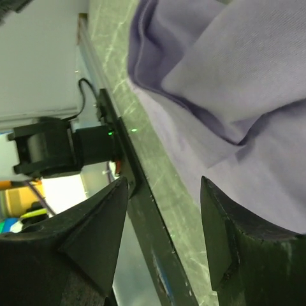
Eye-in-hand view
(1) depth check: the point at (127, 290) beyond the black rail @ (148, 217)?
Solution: yes
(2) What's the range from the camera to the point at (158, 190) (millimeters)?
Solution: 336
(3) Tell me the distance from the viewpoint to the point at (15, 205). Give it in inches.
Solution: 91.2
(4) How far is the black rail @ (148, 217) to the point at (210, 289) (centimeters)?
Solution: 14.5
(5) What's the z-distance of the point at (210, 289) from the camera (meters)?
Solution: 0.258
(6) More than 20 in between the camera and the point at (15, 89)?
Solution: yes
